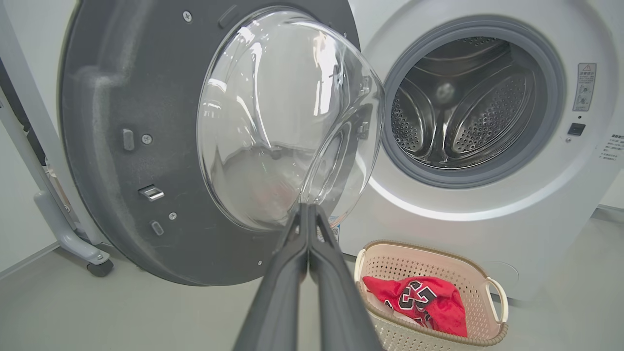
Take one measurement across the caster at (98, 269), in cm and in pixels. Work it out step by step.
Actual size: about 6.1 cm
Endpoints: (90, 271), (113, 266)
Size in the image = sqrt((113 - 90)^2 + (271 - 266)^2) = 24 px
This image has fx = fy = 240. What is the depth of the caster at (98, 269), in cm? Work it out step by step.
Distance = focal length * actual size / size in the image = 240 * 6.1 / 24 = 61.0 cm
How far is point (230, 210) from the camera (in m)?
0.261
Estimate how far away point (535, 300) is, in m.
0.620
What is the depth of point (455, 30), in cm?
41.0
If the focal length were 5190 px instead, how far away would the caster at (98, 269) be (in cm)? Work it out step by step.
Distance = focal length * actual size / size in the image = 5190 * 6.1 / 24 = 1319.1 cm
